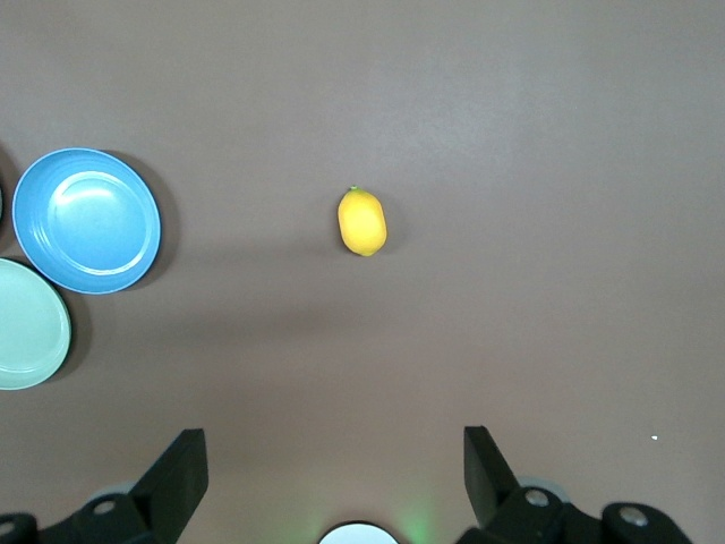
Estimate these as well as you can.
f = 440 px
Query: If a gripper is opened to exactly fit the blue plate near (86, 221) and then used on the lemon, would the opening be too narrow or too wide?
Result: Too wide
Query: If you need the shorter item, which of the lemon or the blue plate near (86, 221) should you not choose?
Result: The blue plate
